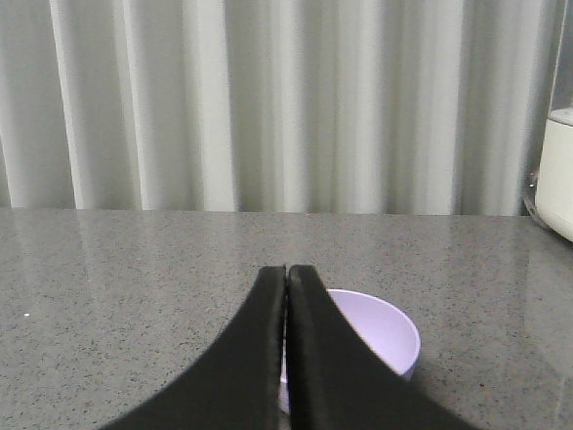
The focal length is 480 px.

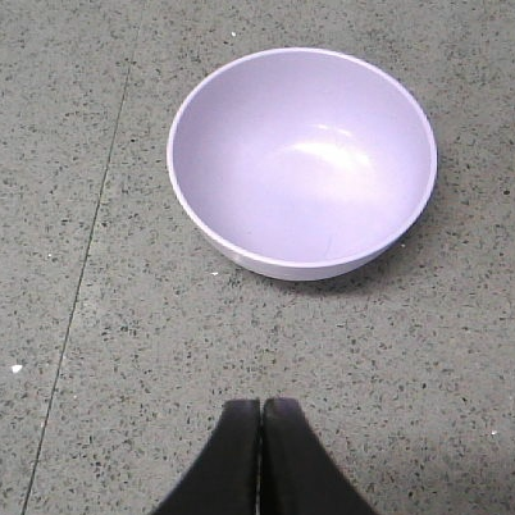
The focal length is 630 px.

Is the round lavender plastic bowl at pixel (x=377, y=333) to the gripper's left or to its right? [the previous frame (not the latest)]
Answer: To center on the round lavender plastic bowl at pixel (x=377, y=333), the arm must translate right.
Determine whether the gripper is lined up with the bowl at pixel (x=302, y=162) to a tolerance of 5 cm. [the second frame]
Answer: Yep.
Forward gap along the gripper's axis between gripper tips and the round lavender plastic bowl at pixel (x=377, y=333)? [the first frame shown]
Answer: In the gripper's forward direction, the gap from the tips to the round lavender plastic bowl at pixel (x=377, y=333) measures 23.4 cm.
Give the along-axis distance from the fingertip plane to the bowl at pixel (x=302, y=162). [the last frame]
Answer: The forward offset of the bowl at pixel (x=302, y=162) from the gripper's fingertips along the gripper's axis is 26.3 cm.
